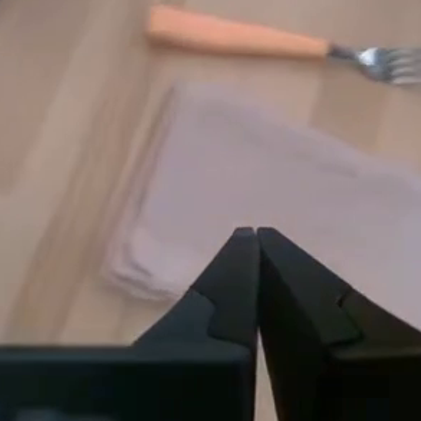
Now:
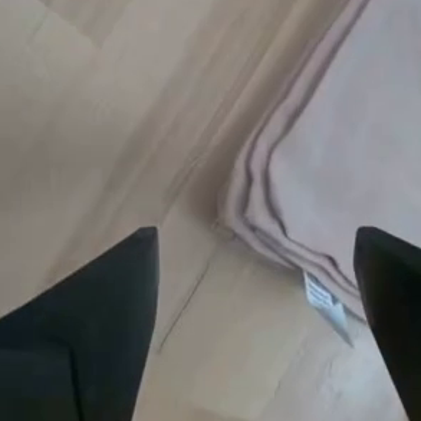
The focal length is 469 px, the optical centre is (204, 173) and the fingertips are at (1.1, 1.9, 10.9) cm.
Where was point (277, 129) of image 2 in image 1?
[131, 215]
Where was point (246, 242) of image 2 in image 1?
[124, 289]
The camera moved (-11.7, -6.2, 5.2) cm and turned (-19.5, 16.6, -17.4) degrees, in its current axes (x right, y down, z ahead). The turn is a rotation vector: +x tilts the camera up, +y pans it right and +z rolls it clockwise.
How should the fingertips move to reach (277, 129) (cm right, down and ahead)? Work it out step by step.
Match in image 1: (131, 215)
Lens distortion: small
With the camera's turn undone = (131, 215) rotated by (19.5, -16.6, 17.4) degrees = (-9, 0)
Disparity in x = -9 - 277 = -286 px
Pixels from centre = -9 - 204 = -213 px
Depth = (focal length * move right - pixels from centre * move ahead) / disparity = (469 * (-11.7) - (-213) * 5.2) / (-286) = (-5487.3 - (-1107.6)) / (-286) = -4379.7 / (-286) = 15.3 cm
Right of the camera = (x - centre x) * depth / focal length = (277 - 204) * 15.3 / 469 = 2.4 cm
Down from the camera = (y - centre y) * depth / focal length = (129 - 173) * 15.3 / 469 = -1.4 cm
From the fingertips = (right, down, depth) - fingertips = (2.4, -1.4, 15.3) - (1.1, 1.9, 10.9) = (1.3, -3.3, 4.4) cm
Would the fingertips close on that exact spot? no
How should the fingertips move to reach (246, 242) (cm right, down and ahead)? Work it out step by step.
Match in image 1: (124, 289)
Lens distortion: small
With the camera's turn undone = (124, 289) rotated by (19.5, -16.6, 17.4) degrees = (-34, 78)
Disparity in x = -34 - 246 = -280 px
Pixels from centre = -34 - 204 = -238 px
Depth = (focal length * move right - pixels from centre * move ahead) / disparity = (469 * (-11.7) - (-238) * 5.2) / (-280) = (-5487.3 - (-1237.6)) / (-280) = -4249.7 / (-280) = 15.2 cm
Right of the camera = (x - centre x) * depth / focal length = (246 - 204) * 15.2 / 469 = 1.4 cm
Down from the camera = (y - centre y) * depth / focal length = (242 - 173) * 15.2 / 469 = 2.2 cm
From the fingertips = (right, down, depth) - fingertips = (1.4, 2.2, 15.2) - (1.1, 1.9, 10.9) = (0.3, 0.3, 4.3) cm
Would the fingertips close on that exact spot? no
